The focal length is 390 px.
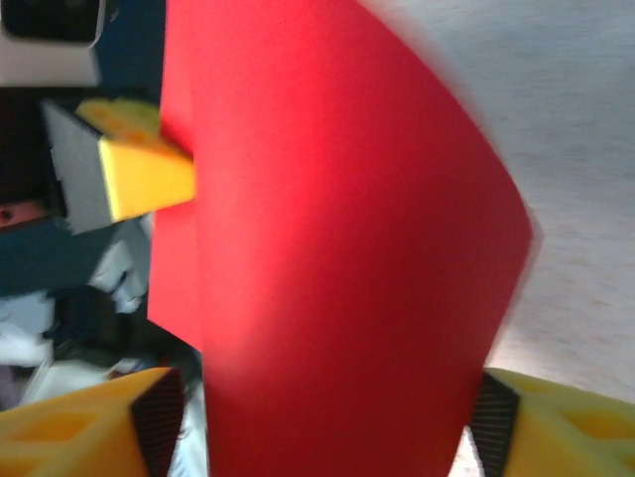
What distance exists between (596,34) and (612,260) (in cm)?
16.8

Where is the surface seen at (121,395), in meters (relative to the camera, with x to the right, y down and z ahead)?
(-0.039, 0.030, 0.075)

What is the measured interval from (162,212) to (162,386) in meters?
0.120

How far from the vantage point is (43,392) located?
595mm

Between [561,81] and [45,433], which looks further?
[561,81]

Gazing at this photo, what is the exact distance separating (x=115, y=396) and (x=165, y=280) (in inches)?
5.14

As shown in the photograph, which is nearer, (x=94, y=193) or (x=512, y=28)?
(x=94, y=193)

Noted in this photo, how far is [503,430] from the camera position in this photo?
0.075 meters

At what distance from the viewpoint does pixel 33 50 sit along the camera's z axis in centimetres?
16.8

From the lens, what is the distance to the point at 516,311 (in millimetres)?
266

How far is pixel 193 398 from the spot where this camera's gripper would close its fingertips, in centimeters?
42.6

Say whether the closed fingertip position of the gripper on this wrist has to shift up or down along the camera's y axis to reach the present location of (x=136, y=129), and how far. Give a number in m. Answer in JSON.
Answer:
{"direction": "up", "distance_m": 0.083}

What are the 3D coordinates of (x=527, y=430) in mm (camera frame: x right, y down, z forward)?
(36, 33, 67)

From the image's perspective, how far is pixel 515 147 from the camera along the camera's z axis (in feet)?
0.971

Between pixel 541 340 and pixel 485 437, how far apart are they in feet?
0.667

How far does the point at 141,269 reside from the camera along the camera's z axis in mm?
631

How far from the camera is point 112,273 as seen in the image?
2.290ft

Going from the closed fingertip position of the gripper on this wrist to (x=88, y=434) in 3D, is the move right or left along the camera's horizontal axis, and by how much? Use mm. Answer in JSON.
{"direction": "left", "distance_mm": 38}

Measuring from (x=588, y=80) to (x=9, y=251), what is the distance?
82.6 cm

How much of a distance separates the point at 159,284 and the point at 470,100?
0.942ft

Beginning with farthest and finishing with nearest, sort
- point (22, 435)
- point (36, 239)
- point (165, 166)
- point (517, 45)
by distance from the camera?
point (36, 239) → point (517, 45) → point (165, 166) → point (22, 435)

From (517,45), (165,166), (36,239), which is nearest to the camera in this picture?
(165,166)

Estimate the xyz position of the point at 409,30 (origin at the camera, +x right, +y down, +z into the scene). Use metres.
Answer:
(0.092, -0.217, 0.395)

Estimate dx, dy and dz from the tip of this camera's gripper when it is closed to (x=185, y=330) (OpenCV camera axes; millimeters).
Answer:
(-70, 10, 104)

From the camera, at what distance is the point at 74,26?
0.176 metres

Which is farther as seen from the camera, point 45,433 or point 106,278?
point 106,278

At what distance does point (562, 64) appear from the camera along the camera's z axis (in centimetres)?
28.9
